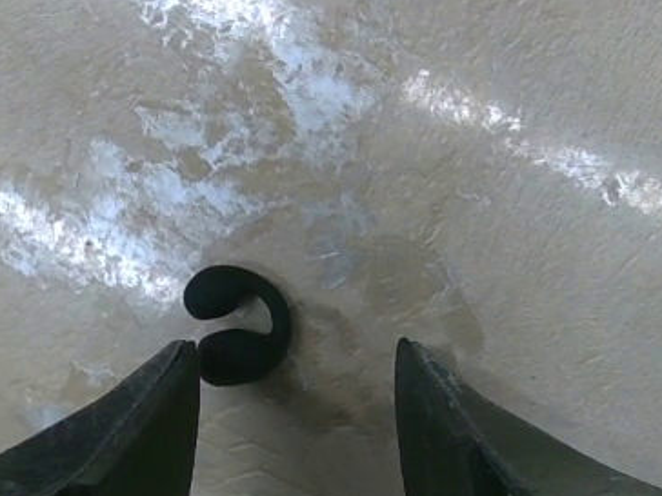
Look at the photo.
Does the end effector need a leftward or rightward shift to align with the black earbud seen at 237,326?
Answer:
Hmm, left.
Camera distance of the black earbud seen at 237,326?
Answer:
Depth: 164 millimeters.
